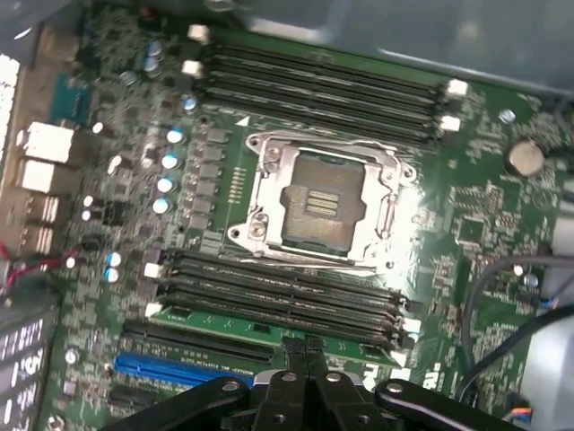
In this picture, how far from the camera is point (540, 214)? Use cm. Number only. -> 21.5
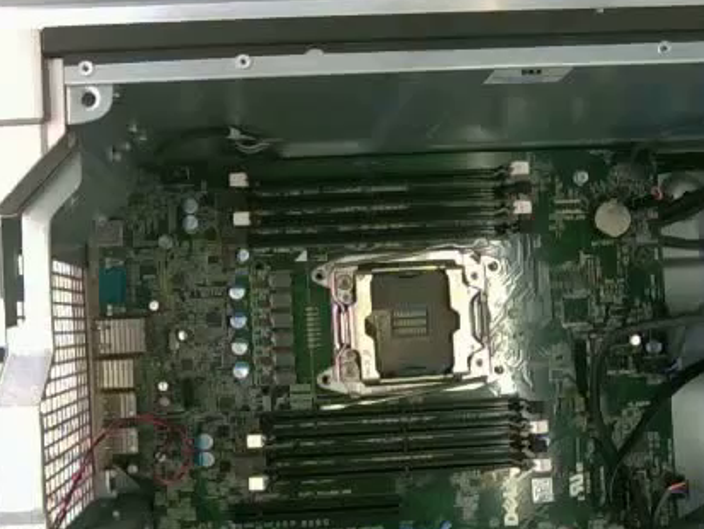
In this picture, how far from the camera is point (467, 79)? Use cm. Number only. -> 24.8
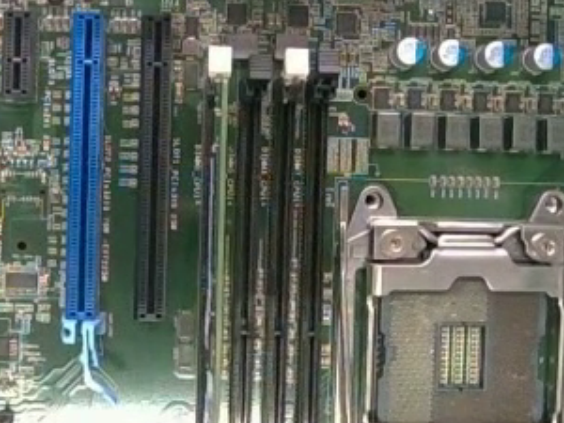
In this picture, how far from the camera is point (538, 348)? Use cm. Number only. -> 24.1
